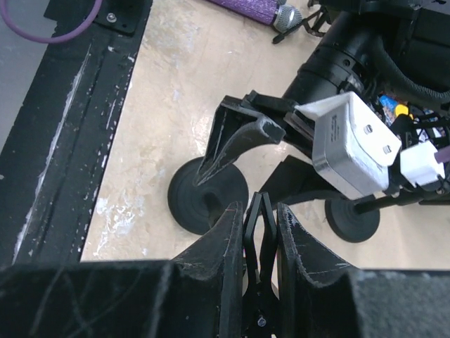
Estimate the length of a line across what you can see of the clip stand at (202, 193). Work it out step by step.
Real size: about 11.7 cm
Edges: (171, 212), (239, 171)
Apparent size = sqrt((239 - 171)^2 + (212 - 171)^2) = 79 px
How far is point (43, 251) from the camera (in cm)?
35.2
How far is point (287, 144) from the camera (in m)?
0.534
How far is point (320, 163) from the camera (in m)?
0.169
